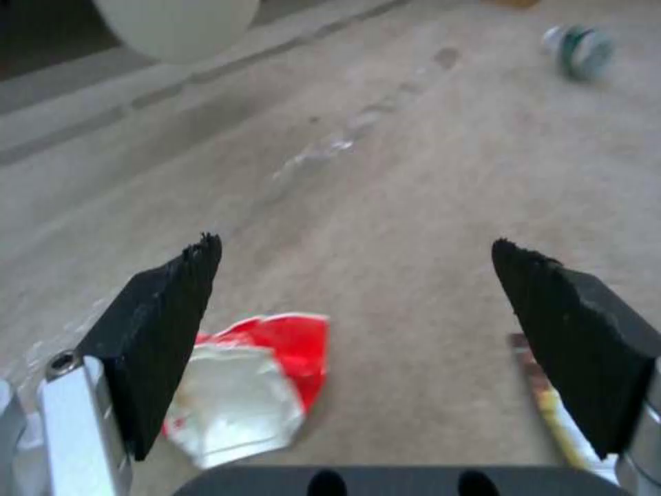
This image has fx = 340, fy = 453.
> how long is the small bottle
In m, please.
0.121 meters or so.
